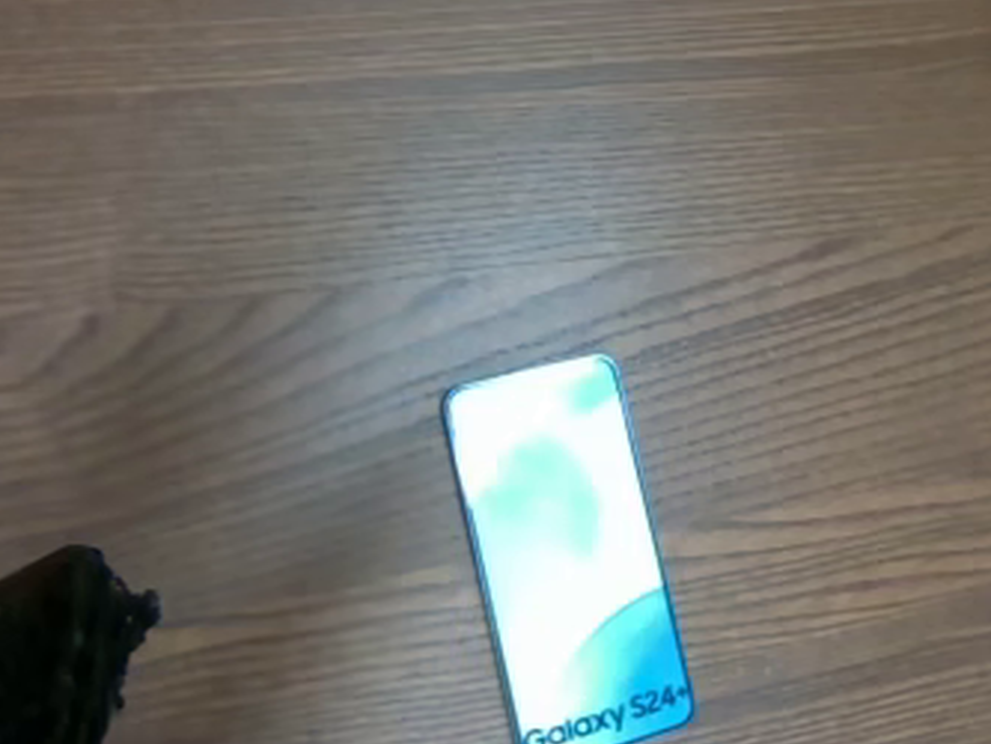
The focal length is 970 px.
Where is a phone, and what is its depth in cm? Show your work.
Position in the image: (587, 647)
Endpoints: (483, 582), (655, 543)
Size in the image = √((655 − 483)² + (582 − 543)²) = 176 px
Physical size ≈ 7.3 cm
Depth = focal length × physical size ÷ size in the image = 970 × 7.3 ÷ 176 = 40.2 cm
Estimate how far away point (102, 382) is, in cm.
37.5
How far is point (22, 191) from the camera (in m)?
0.380
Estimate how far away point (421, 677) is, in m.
0.386
